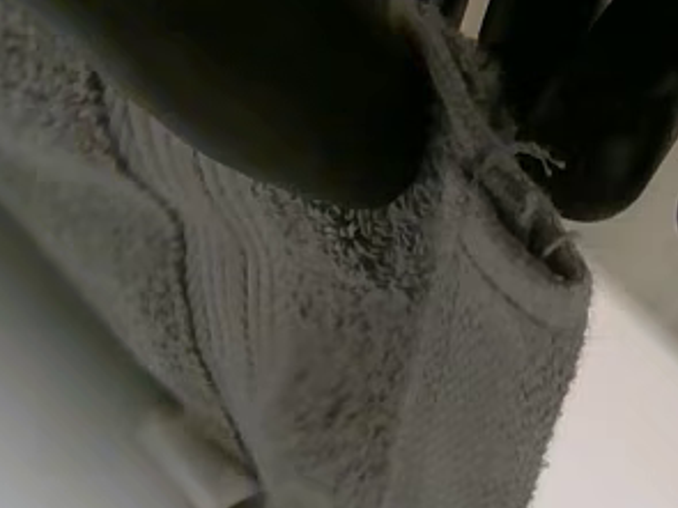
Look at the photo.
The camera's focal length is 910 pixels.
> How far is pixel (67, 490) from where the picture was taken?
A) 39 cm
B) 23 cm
A
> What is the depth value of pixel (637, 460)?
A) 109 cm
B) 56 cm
B
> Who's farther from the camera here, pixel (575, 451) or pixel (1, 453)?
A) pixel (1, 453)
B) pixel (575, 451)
B
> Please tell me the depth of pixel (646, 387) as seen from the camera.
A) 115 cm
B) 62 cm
B
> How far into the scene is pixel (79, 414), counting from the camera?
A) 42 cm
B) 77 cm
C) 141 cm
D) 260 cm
A
